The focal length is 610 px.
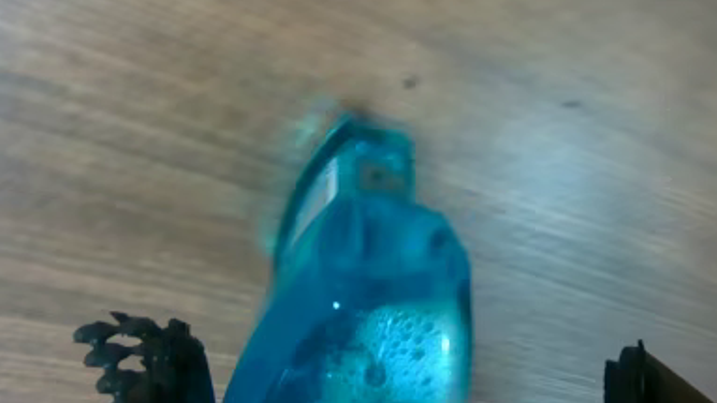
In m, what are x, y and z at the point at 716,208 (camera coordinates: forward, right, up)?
(0.276, 0.171, -0.004)

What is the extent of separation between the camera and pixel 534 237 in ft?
0.83

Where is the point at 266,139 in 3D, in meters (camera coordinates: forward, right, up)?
(0.212, -0.031, 0.021)

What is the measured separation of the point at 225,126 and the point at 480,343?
144mm

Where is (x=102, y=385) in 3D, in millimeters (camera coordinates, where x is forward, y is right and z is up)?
(224, -88, -64)

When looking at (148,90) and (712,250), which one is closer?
(148,90)

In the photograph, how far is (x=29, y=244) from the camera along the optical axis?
0.20 meters

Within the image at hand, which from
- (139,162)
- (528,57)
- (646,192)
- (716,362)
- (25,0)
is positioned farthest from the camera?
(716,362)

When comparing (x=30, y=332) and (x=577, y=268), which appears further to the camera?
(x=577, y=268)

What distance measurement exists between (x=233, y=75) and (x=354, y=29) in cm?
4.3

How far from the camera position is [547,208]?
25.0 cm

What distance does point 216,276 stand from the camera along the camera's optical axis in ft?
0.74

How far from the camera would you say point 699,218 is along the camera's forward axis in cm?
27.5

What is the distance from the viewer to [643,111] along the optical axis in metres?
0.25

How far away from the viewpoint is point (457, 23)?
21.3cm

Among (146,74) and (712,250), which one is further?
(712,250)

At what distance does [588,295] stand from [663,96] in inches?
3.73

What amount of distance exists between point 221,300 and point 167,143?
0.202 feet

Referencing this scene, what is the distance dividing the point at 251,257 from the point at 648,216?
6.91 inches

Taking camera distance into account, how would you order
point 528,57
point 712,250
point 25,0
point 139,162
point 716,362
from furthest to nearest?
point 716,362 > point 712,250 > point 528,57 > point 139,162 > point 25,0

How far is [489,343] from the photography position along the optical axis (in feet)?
0.88

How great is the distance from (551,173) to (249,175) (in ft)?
0.40

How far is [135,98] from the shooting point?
0.647 feet
